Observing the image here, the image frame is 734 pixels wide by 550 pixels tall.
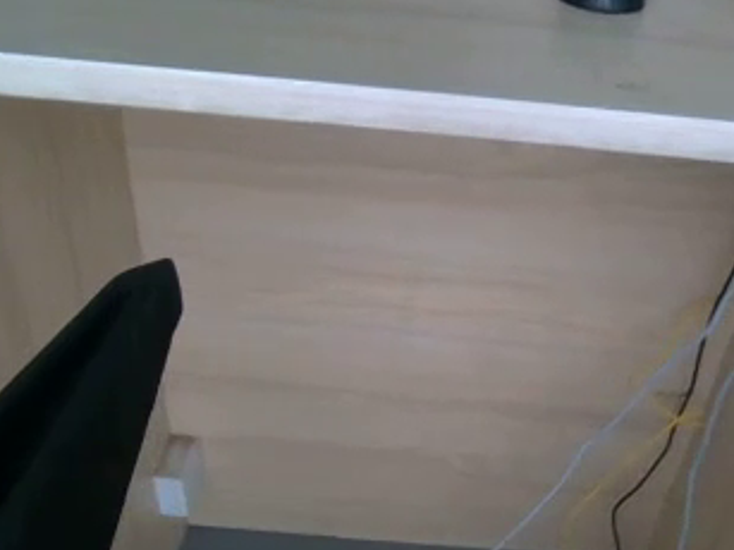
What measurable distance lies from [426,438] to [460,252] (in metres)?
0.31

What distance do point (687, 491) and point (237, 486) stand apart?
2.062 feet

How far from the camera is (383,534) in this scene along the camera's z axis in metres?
1.18

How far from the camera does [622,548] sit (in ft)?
3.65

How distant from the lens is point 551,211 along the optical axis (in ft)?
2.70

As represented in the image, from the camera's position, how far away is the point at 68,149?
28.05 inches

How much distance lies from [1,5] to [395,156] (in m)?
0.46

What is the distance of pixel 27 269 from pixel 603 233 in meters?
0.56

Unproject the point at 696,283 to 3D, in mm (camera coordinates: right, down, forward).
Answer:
(368, 10, 852)

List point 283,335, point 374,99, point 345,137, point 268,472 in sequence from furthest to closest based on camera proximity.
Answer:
point 268,472 > point 283,335 > point 345,137 > point 374,99

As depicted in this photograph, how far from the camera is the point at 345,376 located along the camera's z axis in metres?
0.99

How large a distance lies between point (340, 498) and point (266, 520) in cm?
13.3

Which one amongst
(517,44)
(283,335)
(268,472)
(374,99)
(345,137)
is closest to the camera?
(374,99)

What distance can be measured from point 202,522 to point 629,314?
0.72 metres

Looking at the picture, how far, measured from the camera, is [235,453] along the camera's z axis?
110.8 centimetres

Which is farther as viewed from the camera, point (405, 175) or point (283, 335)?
point (283, 335)

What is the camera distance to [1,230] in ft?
2.06

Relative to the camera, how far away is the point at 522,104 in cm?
32.1

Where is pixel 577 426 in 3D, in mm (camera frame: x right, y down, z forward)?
(275, 199, 1000)

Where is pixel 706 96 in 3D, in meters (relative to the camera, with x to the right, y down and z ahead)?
(0.148, -0.077, 0.336)

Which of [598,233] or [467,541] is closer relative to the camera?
[598,233]

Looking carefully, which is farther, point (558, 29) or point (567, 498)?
point (567, 498)

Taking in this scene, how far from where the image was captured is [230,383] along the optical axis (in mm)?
1026
